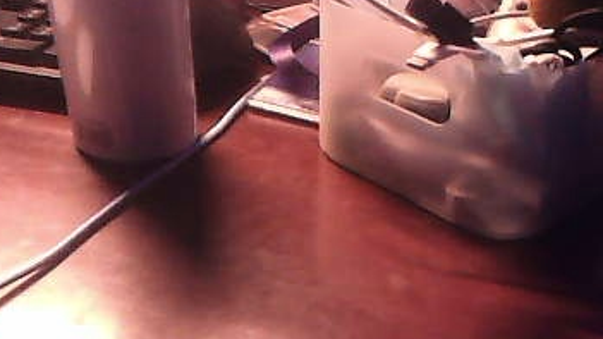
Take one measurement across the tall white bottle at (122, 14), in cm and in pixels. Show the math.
Actual size: about 6.3 cm
Edges: (53, 19), (188, 10)
Size in the image = sqrt((188 - 53)^2 + (19 - 10)^2) = 135 px
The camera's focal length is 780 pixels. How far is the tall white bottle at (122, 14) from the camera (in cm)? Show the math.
Distance from the camera = focal length * actual size / size in the image = 780 * 6.3 / 135 = 36.4 cm
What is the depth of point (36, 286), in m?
0.324
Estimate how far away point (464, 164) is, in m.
0.367
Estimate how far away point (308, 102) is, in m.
0.482
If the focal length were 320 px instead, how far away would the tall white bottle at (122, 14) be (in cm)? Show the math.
Distance from the camera = focal length * actual size / size in the image = 320 * 6.3 / 135 = 14.9 cm
